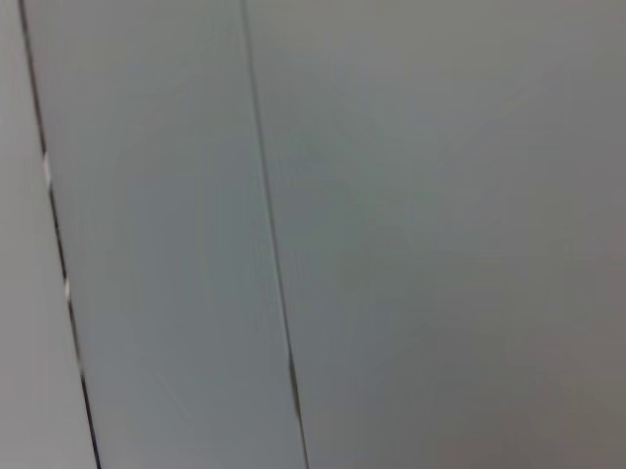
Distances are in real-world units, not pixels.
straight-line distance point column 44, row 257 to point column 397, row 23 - 56.5 cm
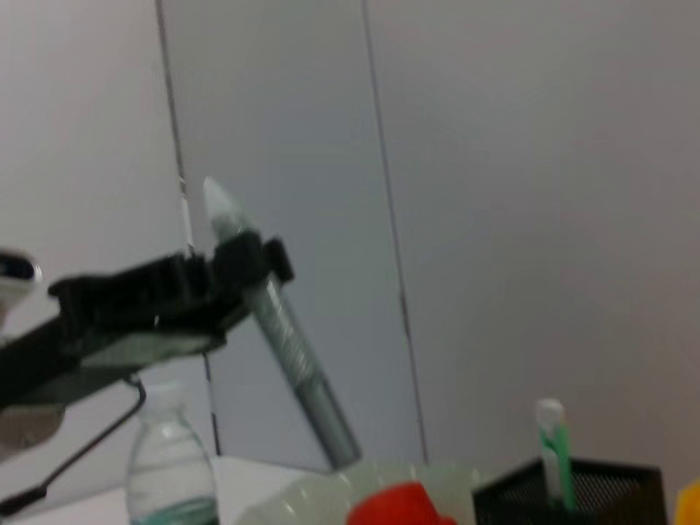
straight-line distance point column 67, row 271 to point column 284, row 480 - 38.8 cm
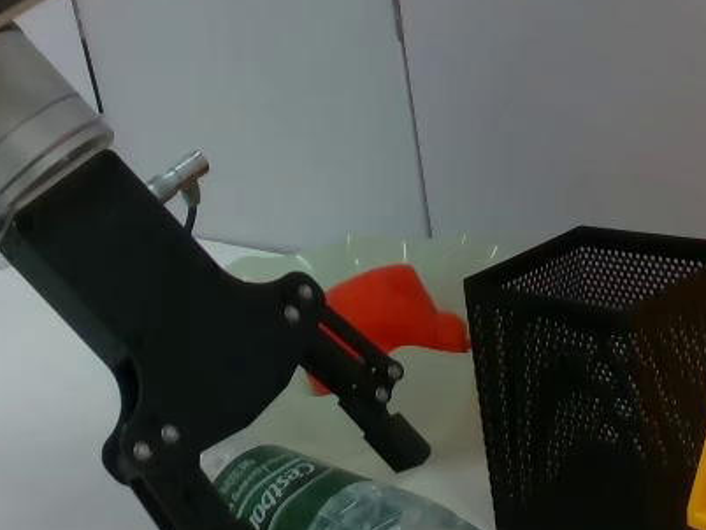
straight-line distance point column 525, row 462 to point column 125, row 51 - 64.9 cm
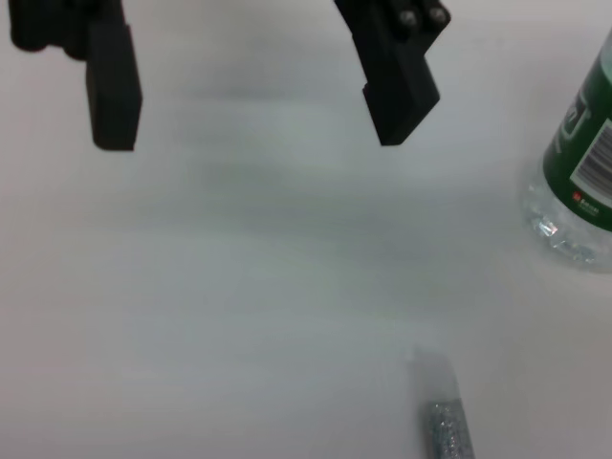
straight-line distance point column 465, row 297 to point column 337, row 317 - 5.4 cm
